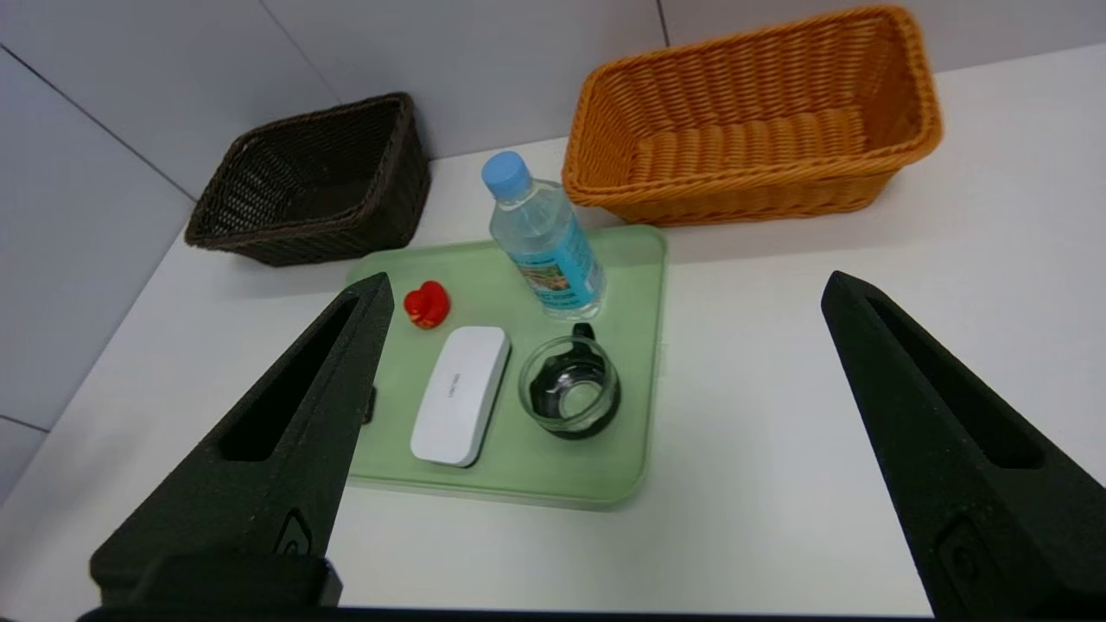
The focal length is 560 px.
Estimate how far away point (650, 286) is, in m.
0.505
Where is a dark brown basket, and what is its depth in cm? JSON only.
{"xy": [313, 199], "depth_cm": 77.7}
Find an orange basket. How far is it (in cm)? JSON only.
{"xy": [762, 123], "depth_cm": 55.9}
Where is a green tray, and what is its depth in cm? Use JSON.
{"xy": [581, 473], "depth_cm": 43.6}
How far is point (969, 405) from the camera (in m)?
0.083
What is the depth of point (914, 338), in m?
0.094
